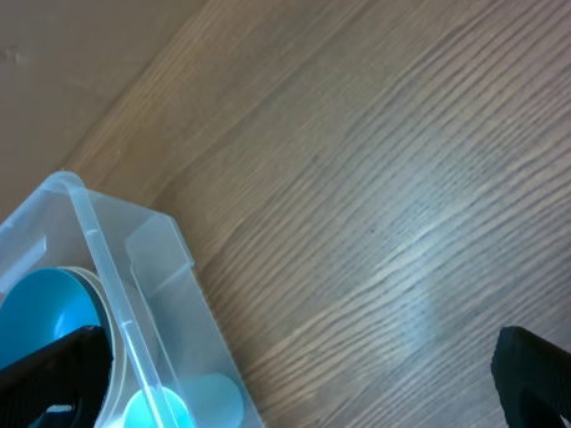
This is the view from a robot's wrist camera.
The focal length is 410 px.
The off-center distance of the blue bowl at (x=51, y=305) from the gripper centerline is 26.5 cm to the left.
As far as I can tell, the blue bowl at (x=51, y=305) is 43.3 cm from the camera.
